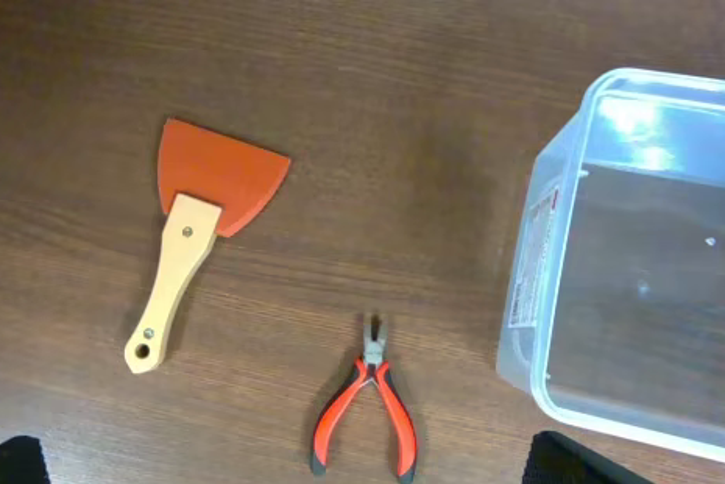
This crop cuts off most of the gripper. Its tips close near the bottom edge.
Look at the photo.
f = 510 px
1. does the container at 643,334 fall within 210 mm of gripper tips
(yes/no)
no
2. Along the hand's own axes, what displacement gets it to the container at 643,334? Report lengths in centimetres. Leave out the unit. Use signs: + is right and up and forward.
(24.0, -11.0, 22.0)
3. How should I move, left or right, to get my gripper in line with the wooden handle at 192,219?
left
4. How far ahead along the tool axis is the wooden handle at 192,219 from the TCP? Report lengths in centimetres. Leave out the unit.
27.0
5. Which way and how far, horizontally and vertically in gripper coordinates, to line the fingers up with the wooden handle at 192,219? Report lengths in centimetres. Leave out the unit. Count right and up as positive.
(-6.8, -4.6)
